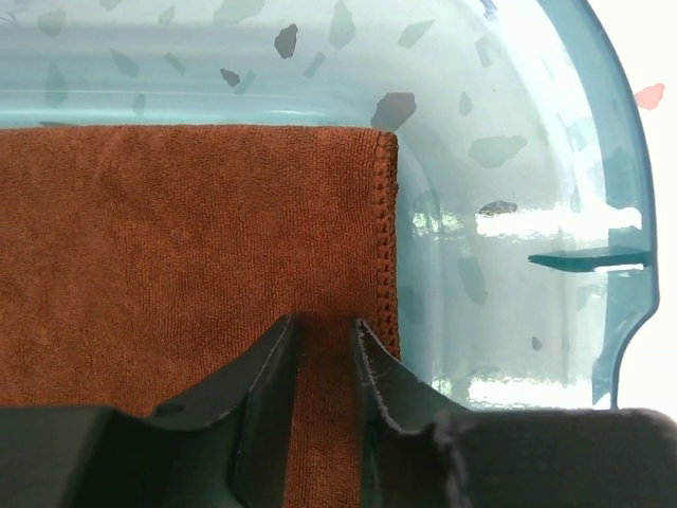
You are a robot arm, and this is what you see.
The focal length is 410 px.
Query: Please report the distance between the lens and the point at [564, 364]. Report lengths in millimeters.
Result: about 158 millimeters
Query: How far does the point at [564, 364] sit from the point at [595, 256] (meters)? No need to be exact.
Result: about 0.04 meters
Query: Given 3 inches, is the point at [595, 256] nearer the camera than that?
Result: no
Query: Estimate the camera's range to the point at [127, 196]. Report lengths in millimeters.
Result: about 153 millimeters
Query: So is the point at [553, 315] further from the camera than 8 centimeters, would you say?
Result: yes
